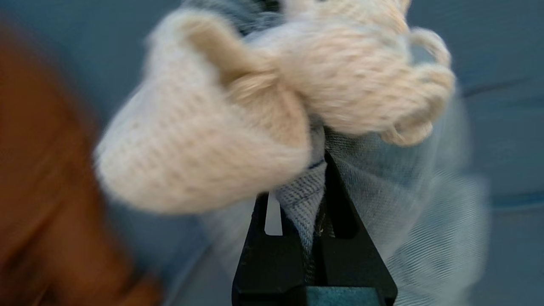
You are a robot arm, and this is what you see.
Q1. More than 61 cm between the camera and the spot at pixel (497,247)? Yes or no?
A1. no

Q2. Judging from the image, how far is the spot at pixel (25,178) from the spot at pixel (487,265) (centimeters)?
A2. As the crow flies, the spot at pixel (25,178) to the spot at pixel (487,265) is 42.4 cm.

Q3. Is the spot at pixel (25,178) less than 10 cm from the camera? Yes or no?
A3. no

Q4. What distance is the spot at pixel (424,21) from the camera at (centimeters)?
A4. The spot at pixel (424,21) appears at a camera distance of 27.4 cm.

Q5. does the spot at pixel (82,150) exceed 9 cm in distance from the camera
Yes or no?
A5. yes

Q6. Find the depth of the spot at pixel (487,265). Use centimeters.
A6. From the lens, the spot at pixel (487,265) is about 26.6 cm away.

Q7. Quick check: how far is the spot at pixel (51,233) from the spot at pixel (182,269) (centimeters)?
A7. The straight-line distance between the spot at pixel (51,233) and the spot at pixel (182,269) is 10.7 cm.

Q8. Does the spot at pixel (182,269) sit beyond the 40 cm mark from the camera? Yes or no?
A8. no

